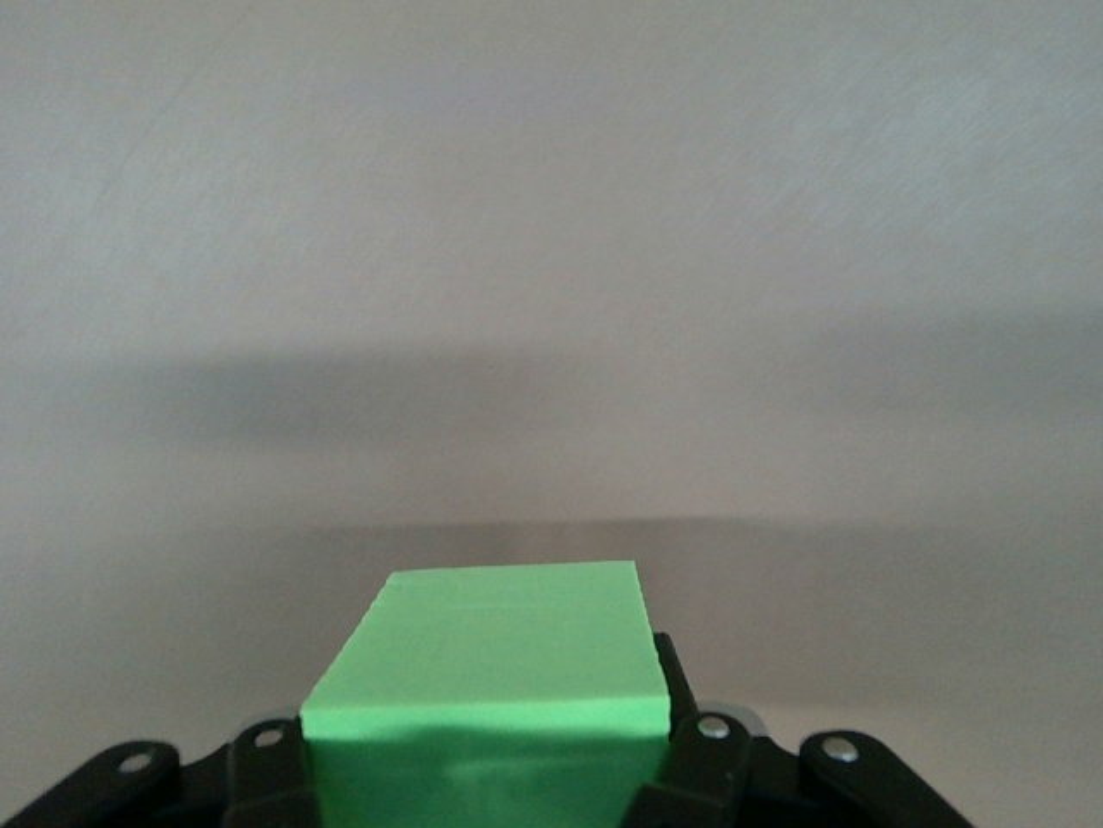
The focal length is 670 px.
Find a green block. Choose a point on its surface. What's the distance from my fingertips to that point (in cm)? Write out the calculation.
Where the fingertips would meet: pixel (511, 659), depth ≈ 16.4 cm
Green block: pixel (495, 697), depth ≈ 10.6 cm
Ahead = object depth − fingertip depth = 10.6 − 16.4 = -5.8 cm
Right of the fingertips ≈ 0.1 cm
Down from the fingertips ≈ -1.5 cm
Straight-line distance = √(ahead² + right² + down²) = √((-5.8)² + 0.1² + (-1.5)²) = 6.0 cm
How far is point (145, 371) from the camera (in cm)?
22.6
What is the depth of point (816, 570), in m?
0.219
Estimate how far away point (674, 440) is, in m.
0.214
